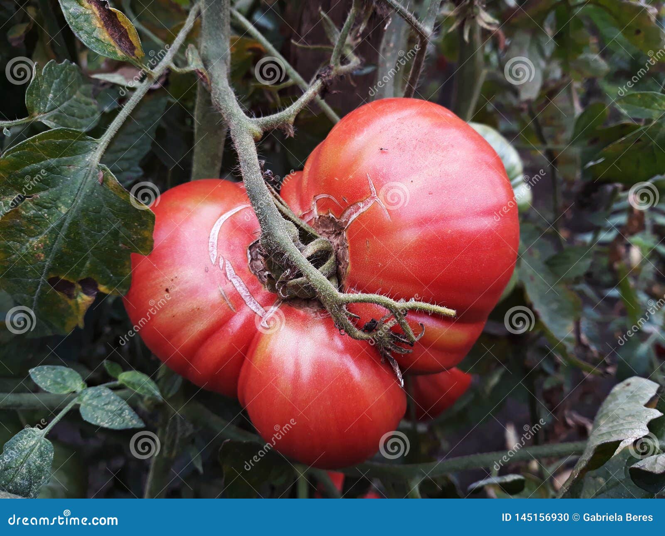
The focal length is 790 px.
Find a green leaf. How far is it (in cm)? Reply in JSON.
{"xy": [547, 287], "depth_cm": 31.7}
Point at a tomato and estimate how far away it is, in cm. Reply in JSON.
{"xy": [256, 333], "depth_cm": 23.4}
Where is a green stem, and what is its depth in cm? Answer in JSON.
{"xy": [284, 62], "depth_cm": 26.6}
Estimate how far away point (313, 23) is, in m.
0.30
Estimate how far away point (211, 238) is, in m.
0.24
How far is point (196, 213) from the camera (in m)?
0.24
